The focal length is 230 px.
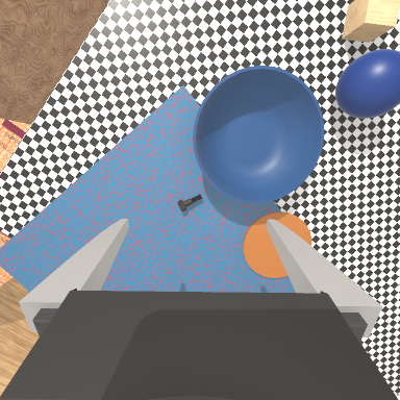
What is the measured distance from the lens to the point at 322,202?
31.0 cm

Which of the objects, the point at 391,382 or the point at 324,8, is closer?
the point at 324,8

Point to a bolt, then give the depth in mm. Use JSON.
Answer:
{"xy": [188, 202], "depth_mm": 282}

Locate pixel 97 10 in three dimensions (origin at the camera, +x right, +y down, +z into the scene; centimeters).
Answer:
(-31.7, -58.5, 70.0)

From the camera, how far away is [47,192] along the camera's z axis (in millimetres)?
277

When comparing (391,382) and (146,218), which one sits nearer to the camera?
(146,218)

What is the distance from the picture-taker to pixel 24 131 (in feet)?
3.427

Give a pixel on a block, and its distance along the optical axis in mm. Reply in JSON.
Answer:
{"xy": [370, 19], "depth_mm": 241}

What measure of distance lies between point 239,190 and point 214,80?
0.131 m

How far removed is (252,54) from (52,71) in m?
0.708

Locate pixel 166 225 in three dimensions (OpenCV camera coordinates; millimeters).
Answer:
(-43, 33, 295)

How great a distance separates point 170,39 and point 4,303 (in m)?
0.689

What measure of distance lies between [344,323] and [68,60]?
94.1cm

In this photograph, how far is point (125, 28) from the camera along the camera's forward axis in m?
0.251

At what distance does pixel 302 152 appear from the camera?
266 mm

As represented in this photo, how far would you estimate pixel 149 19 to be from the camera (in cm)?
25.2

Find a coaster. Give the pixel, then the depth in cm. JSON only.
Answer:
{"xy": [263, 248], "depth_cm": 30.8}

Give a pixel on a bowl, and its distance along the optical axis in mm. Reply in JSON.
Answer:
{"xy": [259, 134], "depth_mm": 280}

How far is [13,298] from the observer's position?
1.880 ft

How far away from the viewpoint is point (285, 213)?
0.988 ft

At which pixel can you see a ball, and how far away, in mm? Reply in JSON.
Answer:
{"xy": [375, 84], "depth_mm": 227}
